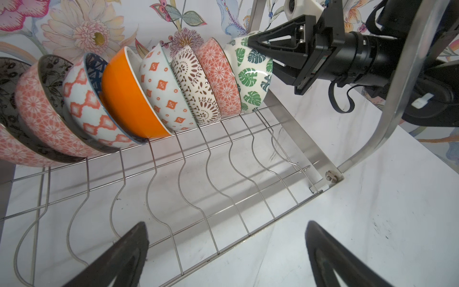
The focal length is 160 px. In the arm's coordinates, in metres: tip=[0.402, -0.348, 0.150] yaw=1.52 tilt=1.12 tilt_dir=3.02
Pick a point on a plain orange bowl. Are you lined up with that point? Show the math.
Plain orange bowl: pixel (129, 99)
Spot straight below the gripper: (212, 251)
Offset right in the image ~ -0.101 m
Offset up in the image ~ 0.115 m
Image right, in the arm's axes = (cos(yaw), sin(yaw)) = (cos(1.52), sin(1.52)) = (0.051, 0.999)
Image up, in the arm's axes = (-sin(yaw), cos(yaw)) = (-0.999, 0.051)
Move = offset right * image right + offset up * image up = -0.101 * (0.051, 0.999) + 0.115 * (-0.999, 0.051) = (-0.120, -0.095) m
New position = tip + move = (0.402, -0.348) + (-0.120, -0.095) = (0.282, -0.443) m
Length of the move = sqrt((-0.120)**2 + (-0.095)**2) = 0.153 m
Lined up (within 0.02 m)? 0.153 >= 0.02, so no
